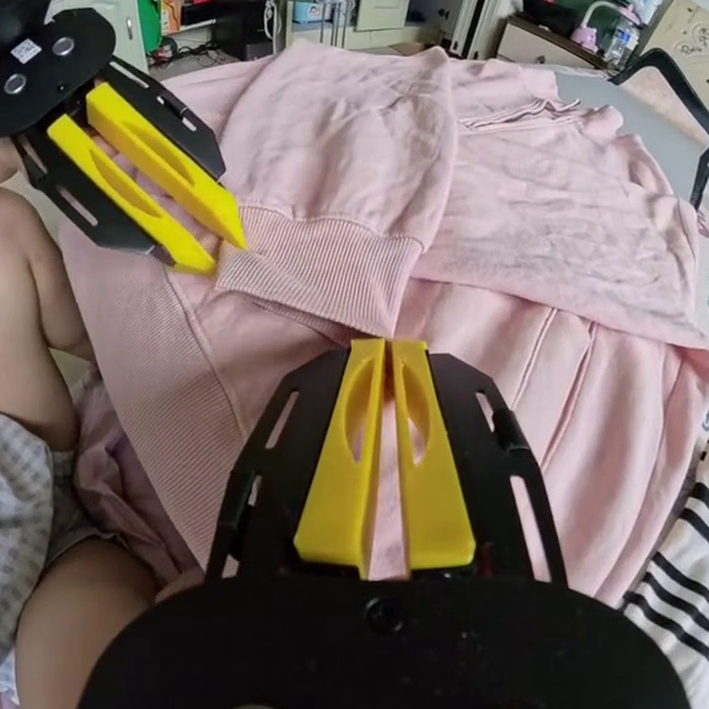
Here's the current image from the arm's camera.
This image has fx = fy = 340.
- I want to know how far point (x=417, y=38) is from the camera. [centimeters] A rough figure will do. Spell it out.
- one hundred eighty-one centimetres
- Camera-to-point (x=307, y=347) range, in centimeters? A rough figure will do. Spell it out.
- eighteen centimetres
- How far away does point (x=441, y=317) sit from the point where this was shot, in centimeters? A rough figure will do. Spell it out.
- nineteen centimetres
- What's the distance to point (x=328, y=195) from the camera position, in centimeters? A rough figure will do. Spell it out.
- twenty-one centimetres
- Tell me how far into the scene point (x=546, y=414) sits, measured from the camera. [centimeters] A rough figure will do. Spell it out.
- seventeen centimetres
